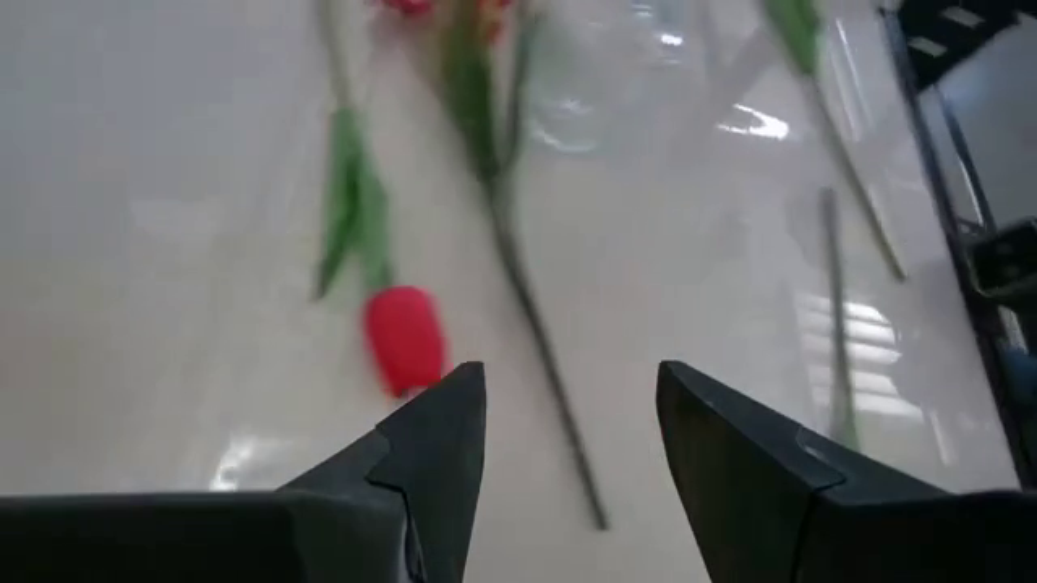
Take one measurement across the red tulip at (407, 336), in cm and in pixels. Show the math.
Actual size ≈ 3.0 cm
Opposite edges: (371, 351), (439, 324)
Size in pixels = √((439 - 371)² + (351 - 324)²) = 73 px
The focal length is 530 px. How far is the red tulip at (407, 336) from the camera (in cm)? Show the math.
Depth = focal length · actual size / size in pixels = 530 · 3.0 / 73 = 21.8 cm
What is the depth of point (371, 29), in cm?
30.9
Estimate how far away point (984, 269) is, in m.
0.37
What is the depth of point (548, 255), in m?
0.28
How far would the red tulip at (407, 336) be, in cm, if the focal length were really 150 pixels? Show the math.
Depth = focal length · actual size / size in pixels = 150 · 3.0 / 73 = 6.2 cm
